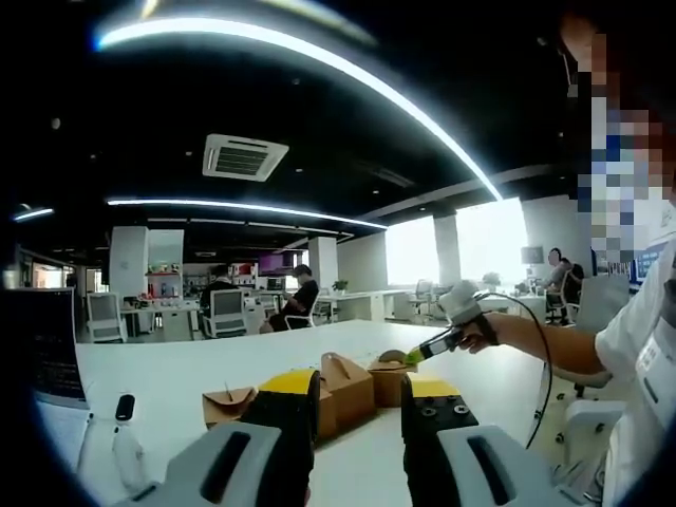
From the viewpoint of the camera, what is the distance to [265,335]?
1085mm

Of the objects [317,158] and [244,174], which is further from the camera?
[317,158]

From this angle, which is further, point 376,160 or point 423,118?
point 376,160

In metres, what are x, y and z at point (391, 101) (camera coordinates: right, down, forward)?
(0.370, -1.715, 1.749)

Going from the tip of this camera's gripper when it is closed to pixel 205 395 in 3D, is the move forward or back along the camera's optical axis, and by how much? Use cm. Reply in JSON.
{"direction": "forward", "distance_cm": 12.1}

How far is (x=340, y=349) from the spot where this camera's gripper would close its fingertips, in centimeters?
75.6

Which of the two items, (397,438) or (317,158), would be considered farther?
(317,158)

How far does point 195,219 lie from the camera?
405.4 centimetres

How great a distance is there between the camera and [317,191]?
12.410 ft

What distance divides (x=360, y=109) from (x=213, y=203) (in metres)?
2.908

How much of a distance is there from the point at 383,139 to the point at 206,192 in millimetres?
2966

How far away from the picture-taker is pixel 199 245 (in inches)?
191.86

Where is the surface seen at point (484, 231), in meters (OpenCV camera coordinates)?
(2.638, -0.816, 3.946)

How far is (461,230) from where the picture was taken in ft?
14.229

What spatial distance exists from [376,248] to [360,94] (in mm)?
4127

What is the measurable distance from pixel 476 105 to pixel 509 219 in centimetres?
272.0

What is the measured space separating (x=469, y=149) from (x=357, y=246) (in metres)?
3.898

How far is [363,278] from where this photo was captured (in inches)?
225.97

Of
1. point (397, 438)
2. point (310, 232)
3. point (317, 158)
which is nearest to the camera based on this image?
point (397, 438)

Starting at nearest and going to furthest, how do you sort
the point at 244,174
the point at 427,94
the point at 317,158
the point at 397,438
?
the point at 397,438, the point at 427,94, the point at 244,174, the point at 317,158

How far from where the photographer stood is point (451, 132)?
213.0 cm

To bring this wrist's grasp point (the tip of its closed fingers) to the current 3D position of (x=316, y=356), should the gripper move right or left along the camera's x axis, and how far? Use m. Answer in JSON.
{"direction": "left", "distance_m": 0.134}

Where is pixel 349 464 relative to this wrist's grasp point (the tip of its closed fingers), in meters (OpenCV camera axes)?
(-0.005, 0.219, 0.102)

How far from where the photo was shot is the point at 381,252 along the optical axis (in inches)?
216.29

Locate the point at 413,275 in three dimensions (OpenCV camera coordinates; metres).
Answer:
(1.368, 0.076, 5.069)

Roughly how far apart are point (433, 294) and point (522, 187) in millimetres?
2921

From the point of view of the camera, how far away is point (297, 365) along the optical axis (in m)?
0.643
